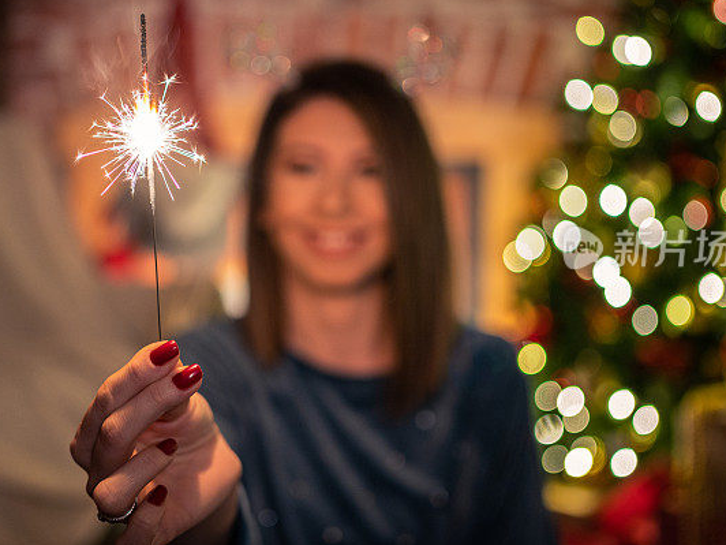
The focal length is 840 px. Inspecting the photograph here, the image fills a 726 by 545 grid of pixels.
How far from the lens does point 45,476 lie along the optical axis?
1.41 m

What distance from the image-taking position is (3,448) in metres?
1.42

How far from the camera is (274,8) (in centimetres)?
288

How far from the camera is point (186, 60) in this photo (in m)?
2.44

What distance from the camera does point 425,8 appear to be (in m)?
2.83

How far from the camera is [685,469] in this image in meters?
1.75

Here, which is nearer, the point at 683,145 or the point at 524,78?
the point at 683,145

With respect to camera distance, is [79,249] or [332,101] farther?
[79,249]

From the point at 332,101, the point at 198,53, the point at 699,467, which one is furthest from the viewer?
the point at 198,53

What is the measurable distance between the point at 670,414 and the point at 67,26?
2.38 m

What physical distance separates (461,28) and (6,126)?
1.50 metres

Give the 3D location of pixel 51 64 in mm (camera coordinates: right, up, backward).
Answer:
(-1160, 771, -3047)

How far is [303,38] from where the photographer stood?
9.46ft

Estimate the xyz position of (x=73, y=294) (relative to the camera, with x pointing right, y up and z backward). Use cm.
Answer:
(-78, -6, -222)

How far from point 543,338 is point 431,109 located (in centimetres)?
104

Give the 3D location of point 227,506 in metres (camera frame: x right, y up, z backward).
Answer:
(-0.09, -0.15, -0.53)

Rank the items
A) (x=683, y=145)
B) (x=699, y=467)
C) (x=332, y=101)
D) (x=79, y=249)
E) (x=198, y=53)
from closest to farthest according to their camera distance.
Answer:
1. (x=332, y=101)
2. (x=699, y=467)
3. (x=683, y=145)
4. (x=79, y=249)
5. (x=198, y=53)

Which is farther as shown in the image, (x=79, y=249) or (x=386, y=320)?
(x=79, y=249)

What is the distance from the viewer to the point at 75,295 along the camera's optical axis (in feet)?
7.26

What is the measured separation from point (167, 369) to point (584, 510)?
6.48ft

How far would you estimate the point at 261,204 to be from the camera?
0.81 m

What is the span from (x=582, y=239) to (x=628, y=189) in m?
1.60

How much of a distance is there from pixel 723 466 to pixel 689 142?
0.82 metres
